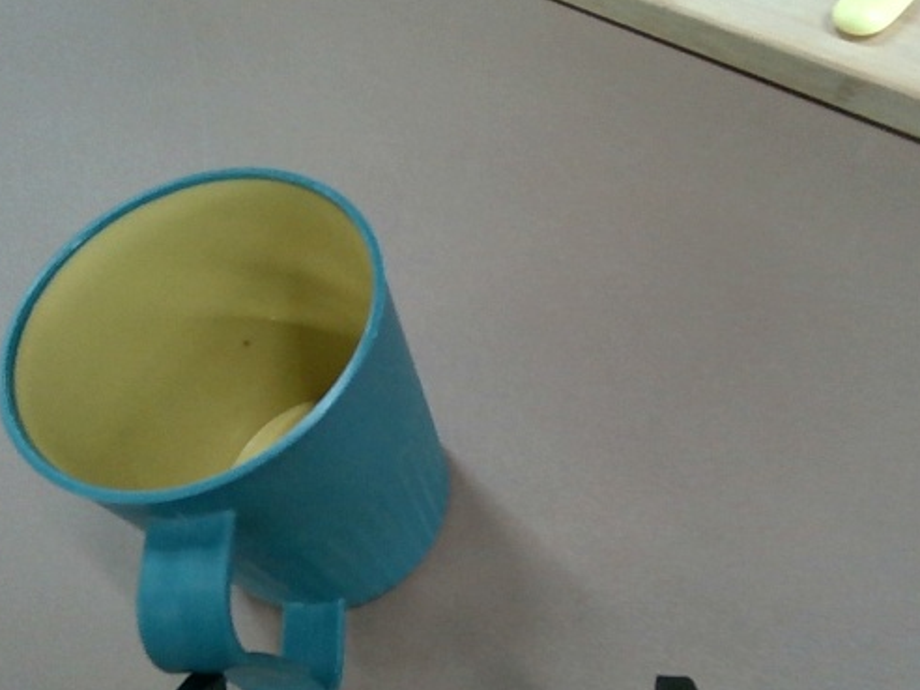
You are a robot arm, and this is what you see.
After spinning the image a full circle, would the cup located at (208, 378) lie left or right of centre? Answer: left
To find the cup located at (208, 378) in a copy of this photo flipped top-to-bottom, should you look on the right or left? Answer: left
